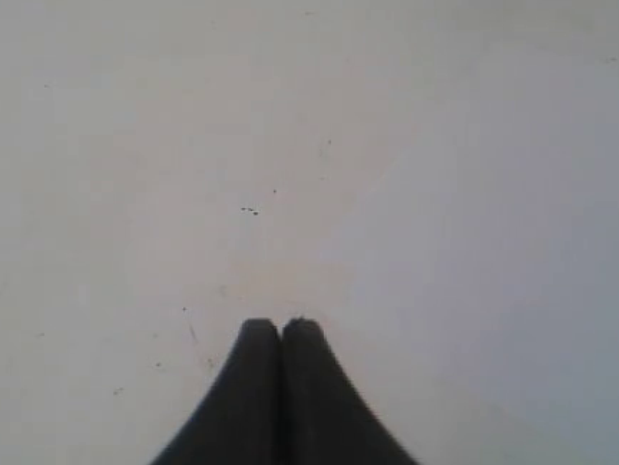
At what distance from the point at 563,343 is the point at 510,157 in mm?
98

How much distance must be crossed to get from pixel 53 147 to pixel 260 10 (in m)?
0.158

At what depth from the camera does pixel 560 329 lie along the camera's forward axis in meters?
0.257

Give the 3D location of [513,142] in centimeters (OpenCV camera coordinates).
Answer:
(9.3, -4.1, 32.5)

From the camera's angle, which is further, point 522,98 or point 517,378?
point 522,98

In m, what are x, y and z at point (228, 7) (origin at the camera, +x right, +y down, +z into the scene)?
(-0.050, -0.139, 0.429)

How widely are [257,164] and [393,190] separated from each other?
0.210ft

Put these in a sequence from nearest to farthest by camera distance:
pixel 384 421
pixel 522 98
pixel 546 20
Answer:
pixel 384 421 → pixel 522 98 → pixel 546 20

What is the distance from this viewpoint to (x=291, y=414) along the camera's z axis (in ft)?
0.298

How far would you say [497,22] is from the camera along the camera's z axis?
0.400 m

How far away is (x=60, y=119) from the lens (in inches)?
14.01

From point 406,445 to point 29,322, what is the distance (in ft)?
0.483

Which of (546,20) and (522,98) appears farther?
(546,20)

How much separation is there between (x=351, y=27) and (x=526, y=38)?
0.315 ft

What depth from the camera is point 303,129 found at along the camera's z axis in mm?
340

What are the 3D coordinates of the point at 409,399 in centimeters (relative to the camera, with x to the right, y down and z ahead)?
(3.3, 5.5, 24.1)

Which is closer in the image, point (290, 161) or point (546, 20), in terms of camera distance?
point (290, 161)

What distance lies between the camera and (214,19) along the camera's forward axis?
16.53 inches

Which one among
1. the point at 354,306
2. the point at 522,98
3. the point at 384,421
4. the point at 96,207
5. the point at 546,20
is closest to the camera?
the point at 384,421

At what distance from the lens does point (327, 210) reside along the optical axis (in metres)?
0.302

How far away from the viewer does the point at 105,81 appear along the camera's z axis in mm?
378

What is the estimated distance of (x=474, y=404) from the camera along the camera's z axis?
0.239 meters

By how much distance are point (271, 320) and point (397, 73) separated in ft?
0.548
